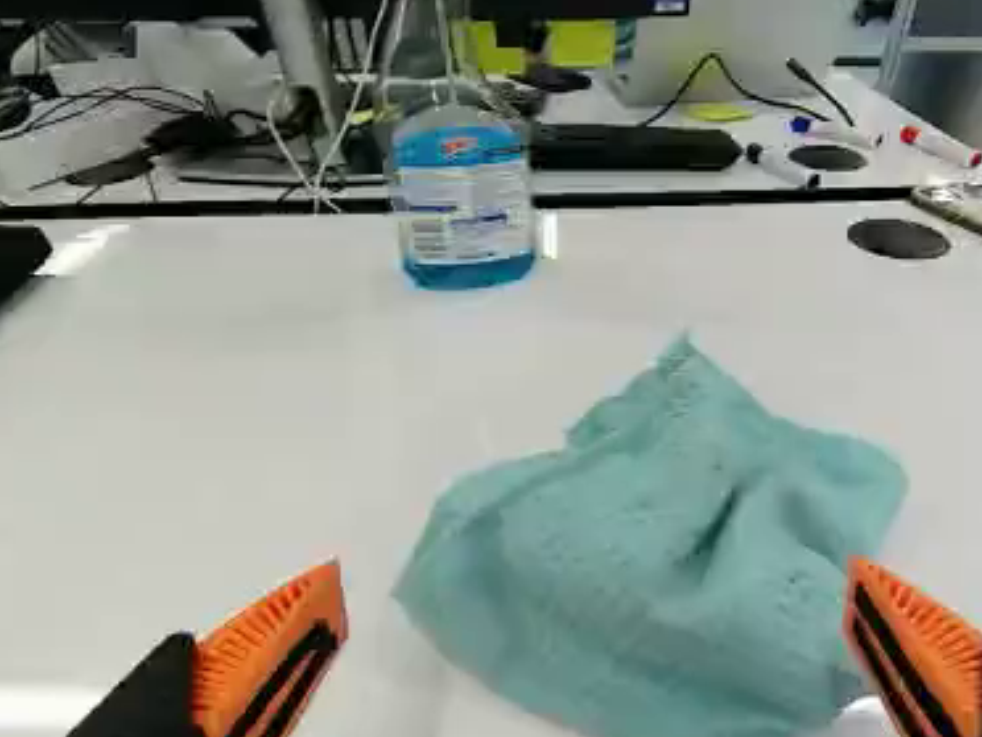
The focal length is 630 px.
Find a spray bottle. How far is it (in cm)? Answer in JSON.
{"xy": [460, 125], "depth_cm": 44.1}
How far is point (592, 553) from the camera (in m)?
0.243
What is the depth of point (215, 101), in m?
0.685
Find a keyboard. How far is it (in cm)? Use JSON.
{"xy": [629, 149], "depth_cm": 70.1}
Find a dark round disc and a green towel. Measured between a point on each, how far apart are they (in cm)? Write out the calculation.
Dark round disc: pixel (898, 241), depth: about 58.0 cm
Green towel: pixel (658, 548), depth: about 24.4 cm
Gap across the image: about 34.6 cm
Depth gap = 58.0 - 24.4 = 33.6 cm
Distance = sqrt(gap across the image^2 + depth gap^2) = sqrt(34.6^2 + 33.6^2) = 48.2 cm
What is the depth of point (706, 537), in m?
0.256
